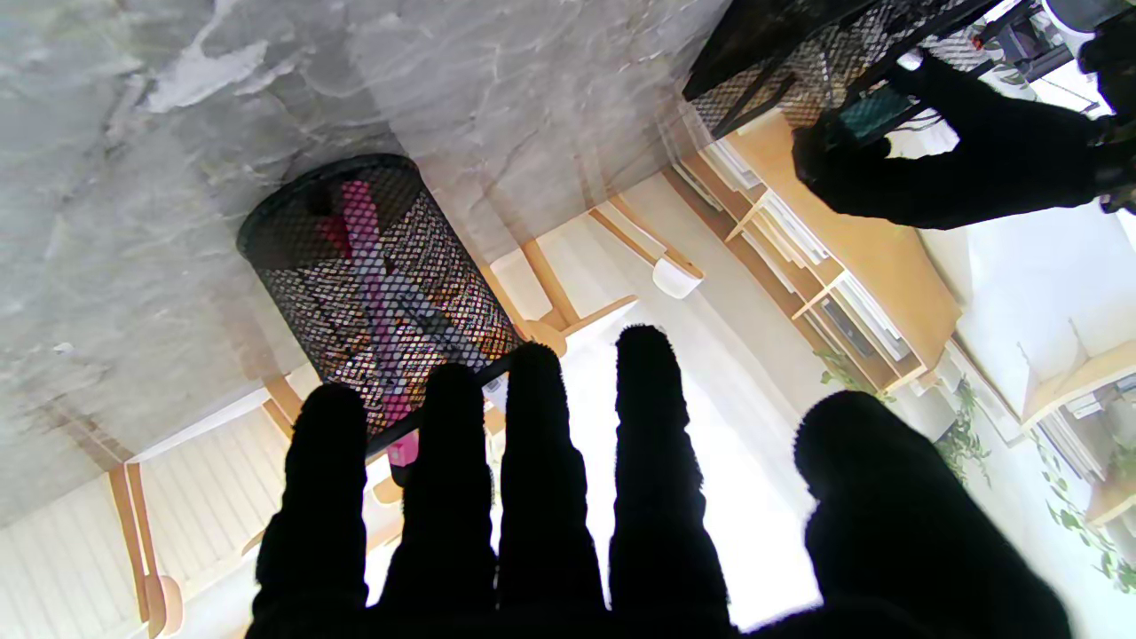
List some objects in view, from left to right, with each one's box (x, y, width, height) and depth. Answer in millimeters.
black mesh pen holder: [237, 154, 285, 300], 187 mm
wooden bookshelf: [664, 122, 295, 269], 584 mm
black mesh desk organizer: [683, 0, 313, 138], 287 mm
green potted plant: [935, 377, 56, 109], 517 mm

